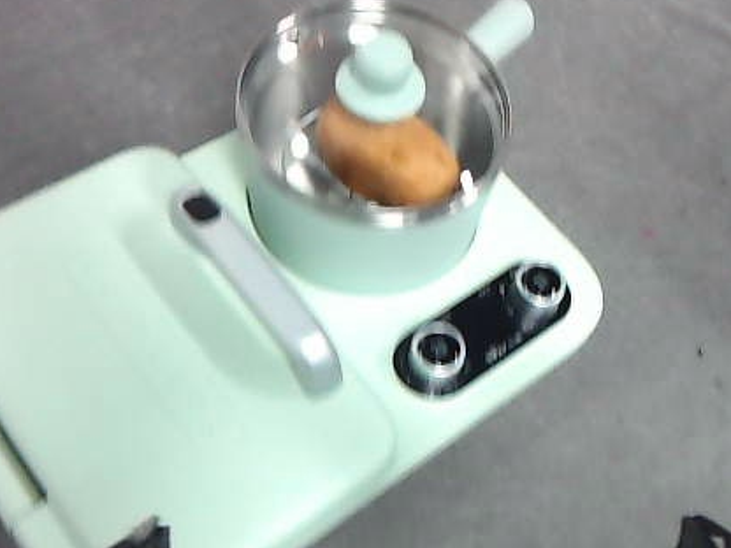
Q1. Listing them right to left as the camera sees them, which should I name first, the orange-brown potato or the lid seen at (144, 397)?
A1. The orange-brown potato.

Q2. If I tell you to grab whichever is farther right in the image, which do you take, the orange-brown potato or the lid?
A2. The orange-brown potato.

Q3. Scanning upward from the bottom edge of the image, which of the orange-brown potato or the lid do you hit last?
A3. The orange-brown potato.

